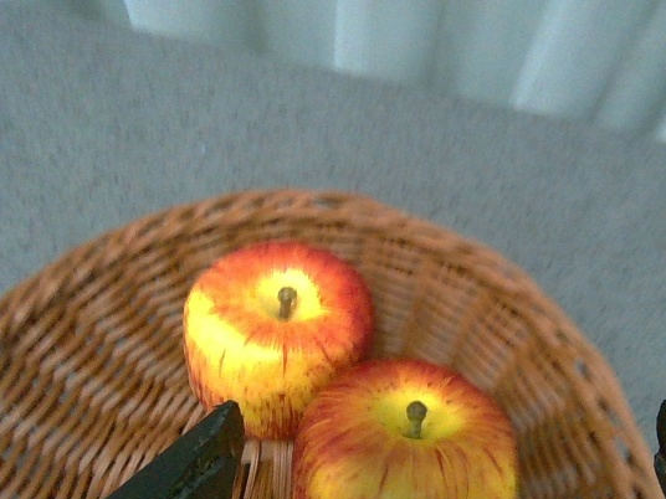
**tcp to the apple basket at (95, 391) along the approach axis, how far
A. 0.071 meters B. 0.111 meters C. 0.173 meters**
A.

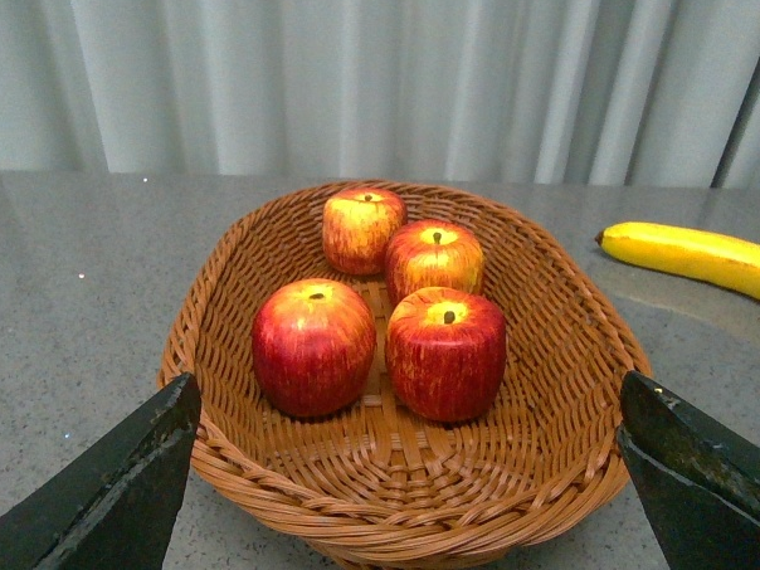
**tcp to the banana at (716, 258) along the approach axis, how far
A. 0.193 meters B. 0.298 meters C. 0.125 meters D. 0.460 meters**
B.

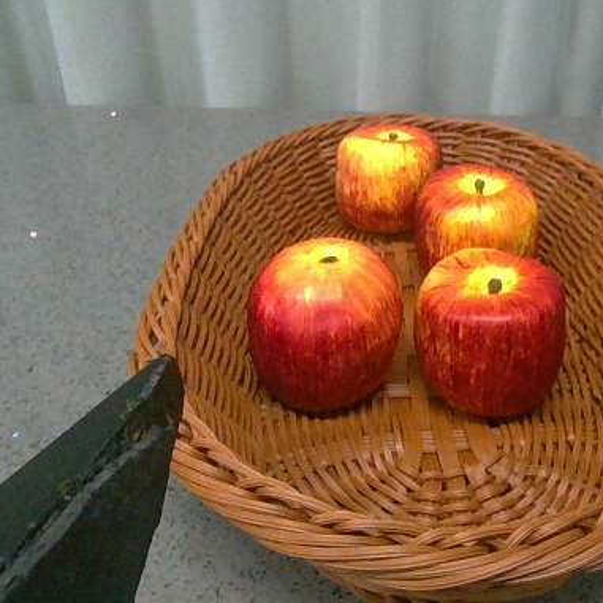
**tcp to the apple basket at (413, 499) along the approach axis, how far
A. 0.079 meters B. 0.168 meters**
A.

